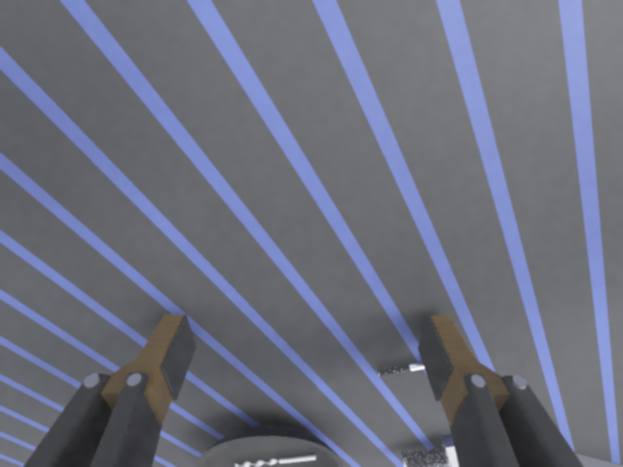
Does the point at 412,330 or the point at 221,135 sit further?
the point at 412,330

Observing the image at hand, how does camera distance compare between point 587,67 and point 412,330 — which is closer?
point 587,67

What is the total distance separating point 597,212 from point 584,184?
0.052 feet

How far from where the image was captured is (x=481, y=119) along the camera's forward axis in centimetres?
9.7

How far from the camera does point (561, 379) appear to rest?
174 millimetres

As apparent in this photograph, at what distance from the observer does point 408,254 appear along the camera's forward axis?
0.12m

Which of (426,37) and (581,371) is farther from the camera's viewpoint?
(581,371)

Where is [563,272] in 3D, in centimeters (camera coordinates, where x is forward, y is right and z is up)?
(13.2, 10.9, -1.7)

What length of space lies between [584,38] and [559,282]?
3.82 inches

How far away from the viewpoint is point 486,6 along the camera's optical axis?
0.08m

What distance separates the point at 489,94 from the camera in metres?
0.09

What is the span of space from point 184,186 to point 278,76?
49 millimetres

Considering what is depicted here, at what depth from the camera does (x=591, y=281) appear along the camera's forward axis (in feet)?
0.44

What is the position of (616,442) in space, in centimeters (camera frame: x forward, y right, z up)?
(21.6, 21.7, -14.8)

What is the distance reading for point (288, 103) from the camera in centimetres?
9.4

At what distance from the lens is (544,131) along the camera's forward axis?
0.328 feet

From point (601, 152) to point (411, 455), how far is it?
206 millimetres
